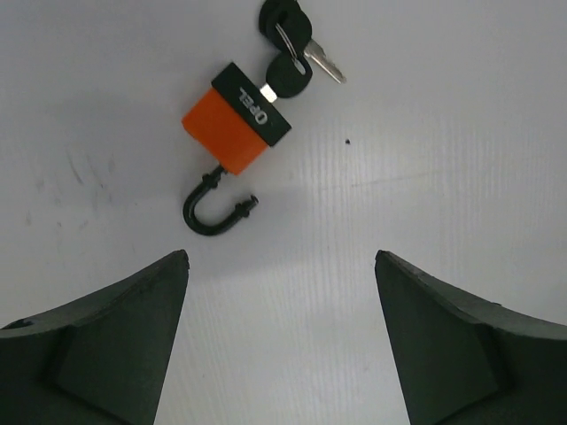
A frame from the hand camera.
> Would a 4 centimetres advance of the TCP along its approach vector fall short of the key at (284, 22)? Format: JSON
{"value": true}
